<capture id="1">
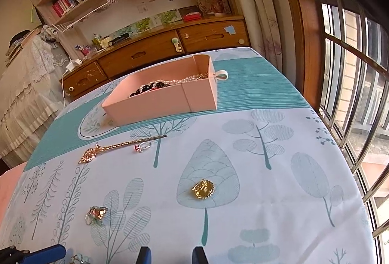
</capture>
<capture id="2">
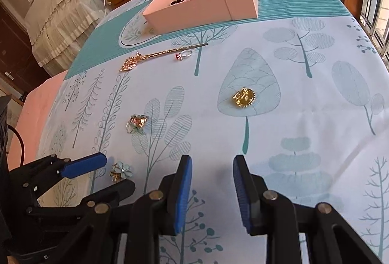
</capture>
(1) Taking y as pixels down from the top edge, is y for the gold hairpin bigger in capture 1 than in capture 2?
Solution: yes
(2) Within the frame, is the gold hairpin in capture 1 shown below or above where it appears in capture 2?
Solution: below
